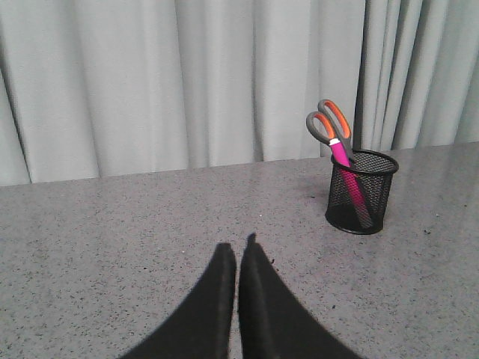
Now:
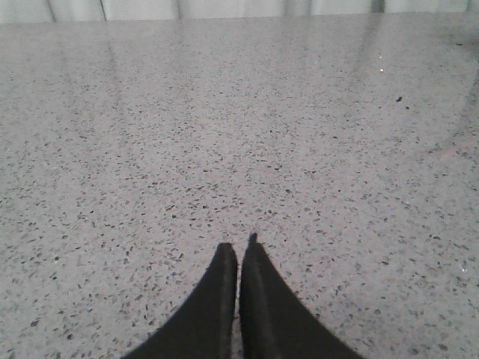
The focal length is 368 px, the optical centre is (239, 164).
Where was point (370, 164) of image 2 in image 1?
hidden
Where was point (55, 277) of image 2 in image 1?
out of view
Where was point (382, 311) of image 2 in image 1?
out of view
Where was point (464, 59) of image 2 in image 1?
[315, 213]
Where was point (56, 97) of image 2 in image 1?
[3, 288]
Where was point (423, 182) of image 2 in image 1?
hidden
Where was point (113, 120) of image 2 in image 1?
[59, 310]
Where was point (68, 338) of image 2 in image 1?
out of view
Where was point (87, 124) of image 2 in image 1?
[37, 317]
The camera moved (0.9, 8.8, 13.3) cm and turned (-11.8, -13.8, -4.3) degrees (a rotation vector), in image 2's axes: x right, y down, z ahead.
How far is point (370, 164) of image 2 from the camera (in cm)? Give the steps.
Match in image 1: hidden, so can't triangulate
Depth: about 23.8 cm
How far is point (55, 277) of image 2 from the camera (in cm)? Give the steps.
Match in image 1: out of view, so can't triangulate
Depth: about 16.9 cm
